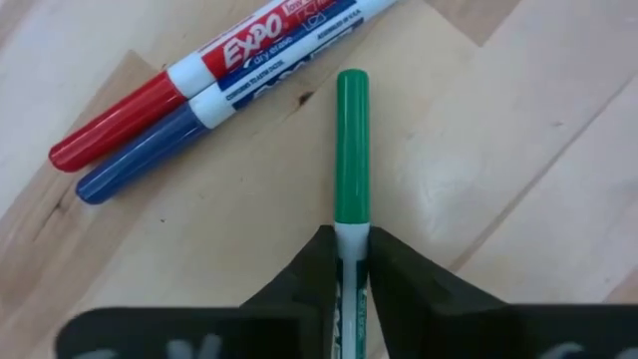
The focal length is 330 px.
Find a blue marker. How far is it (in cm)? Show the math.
Location: (200, 115)
Edge pixels: (223, 78), (244, 107)
Size in the image = sqrt((244 - 223)^2 + (107 - 78)^2) = 36 px
Physical size ≈ 1.0 cm
Depth = focal length * physical size / size in the image = 330 * 1.0 / 36 = 9.2 cm
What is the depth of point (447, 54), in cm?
10.2
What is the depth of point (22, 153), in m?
0.108
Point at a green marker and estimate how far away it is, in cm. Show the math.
Location: (353, 106)
Edge pixels: (335, 214), (368, 214)
Size in the image = 368 - 335 = 33 px
Physical size ≈ 1.0 cm
Depth = focal length * physical size / size in the image = 330 * 1.0 / 33 = 10.0 cm
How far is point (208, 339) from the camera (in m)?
0.037
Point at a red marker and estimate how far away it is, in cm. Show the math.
Location: (209, 64)
Edge pixels: (180, 60), (200, 90)
Size in the image = sqrt((200 - 180)^2 + (90 - 60)^2) = 36 px
Physical size ≈ 1.0 cm
Depth = focal length * physical size / size in the image = 330 * 1.0 / 36 = 9.2 cm
